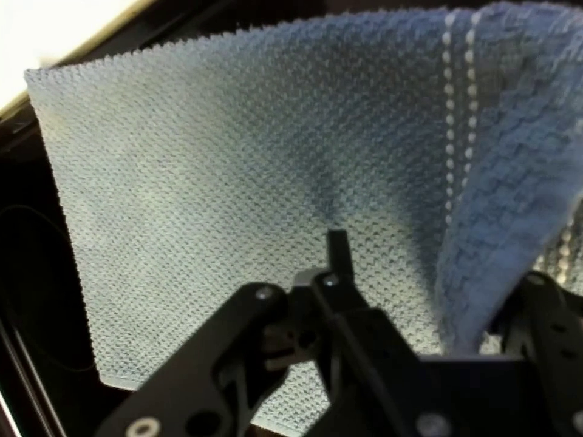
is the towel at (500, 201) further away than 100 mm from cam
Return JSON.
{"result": true}
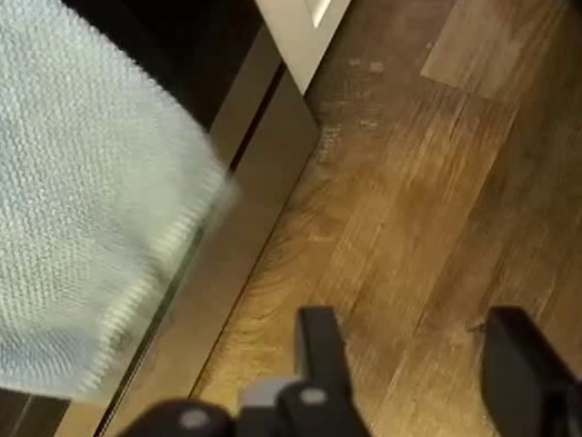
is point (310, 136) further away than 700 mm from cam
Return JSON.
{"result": true}
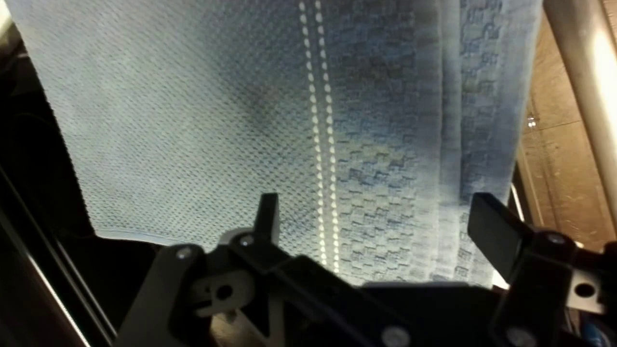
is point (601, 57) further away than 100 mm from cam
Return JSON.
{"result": true}
